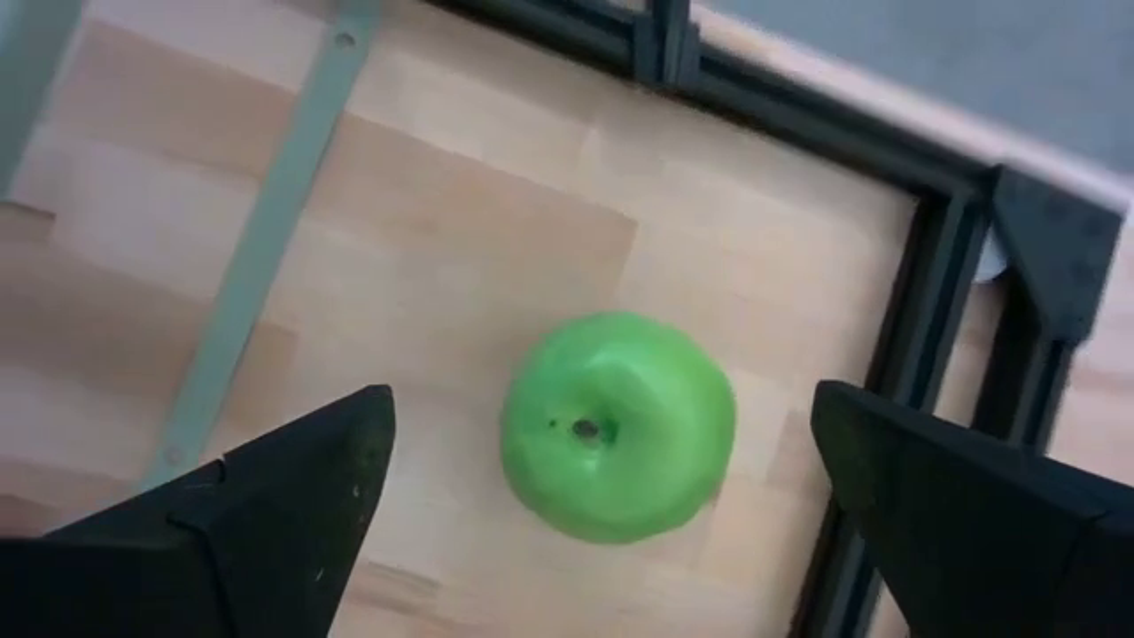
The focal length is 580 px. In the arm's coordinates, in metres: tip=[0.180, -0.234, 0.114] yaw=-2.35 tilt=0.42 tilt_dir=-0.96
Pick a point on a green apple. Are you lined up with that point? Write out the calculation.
Green apple: pixel (617, 426)
Spot straight below the gripper: (584, 389)
Gap right in the image ≈ 0.009 m
Gap up in the image ≈ -0.011 m
Image right, in the arm's axes = (cos(yaw), sin(yaw)) = (cos(-2.35), sin(-2.35)) = (-0.703, -0.711)
Image up, in the arm's axes = (-sin(yaw), cos(yaw)) = (0.711, -0.703)
Move = gap right · image right + gap up · image up = 0.009 · (-0.703, -0.711) + (-0.011) · (0.711, -0.703) = (-0.014, 0.001) m
New position = tip + move = (0.180, -0.234) + (-0.014, 0.001) = (0.166, -0.233) m
Distance to move = √((-0.014)² + 0.001²) = 0.014 m
Lined up (within 0.02 m)? 0.014 < 0.02, so yes
